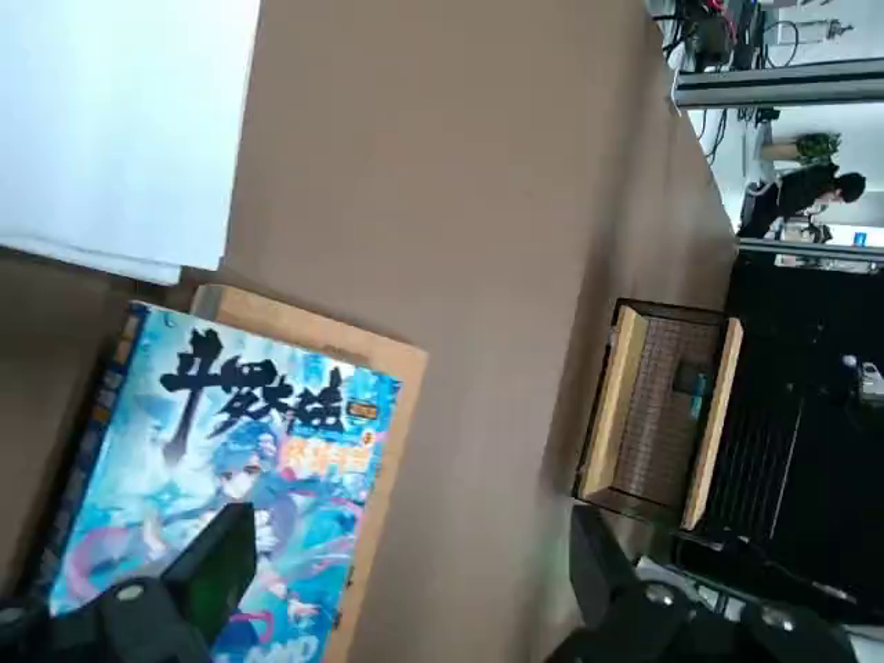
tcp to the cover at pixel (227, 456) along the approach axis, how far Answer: 6.8 cm
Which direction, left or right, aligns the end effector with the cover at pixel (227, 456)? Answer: left
